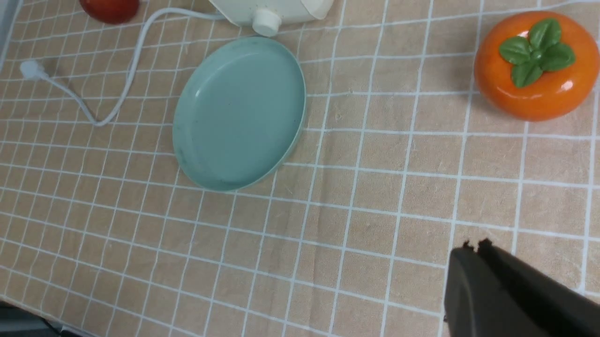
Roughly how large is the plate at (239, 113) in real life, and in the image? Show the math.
Actual size: about 18.5 cm
Opposite edges: (208, 189), (270, 39)
Size in the image = sqrt((270 - 208)^2 + (189 - 39)^2) = 162 px
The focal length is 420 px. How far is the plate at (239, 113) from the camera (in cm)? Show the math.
Depth = focal length * actual size / size in the image = 420 * 18.5 / 162 = 48.0 cm
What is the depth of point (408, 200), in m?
0.393
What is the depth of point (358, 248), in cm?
40.5
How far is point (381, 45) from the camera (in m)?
0.445
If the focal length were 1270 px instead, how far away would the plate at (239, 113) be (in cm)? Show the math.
Depth = focal length * actual size / size in the image = 1270 * 18.5 / 162 = 145.0 cm
